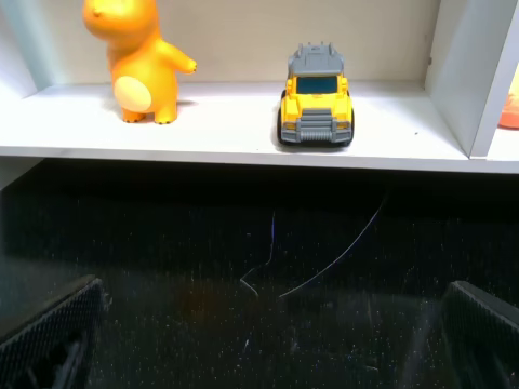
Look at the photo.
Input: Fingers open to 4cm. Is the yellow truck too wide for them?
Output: yes
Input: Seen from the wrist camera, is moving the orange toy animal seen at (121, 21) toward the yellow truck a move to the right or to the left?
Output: right
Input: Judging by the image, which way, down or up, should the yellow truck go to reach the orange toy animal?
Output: up
